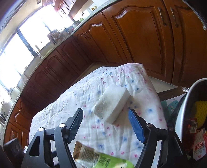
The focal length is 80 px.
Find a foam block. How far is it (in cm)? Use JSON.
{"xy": [111, 103], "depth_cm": 15.7}
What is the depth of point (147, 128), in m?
0.067
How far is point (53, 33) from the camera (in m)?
1.091
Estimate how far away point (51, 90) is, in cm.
120.9
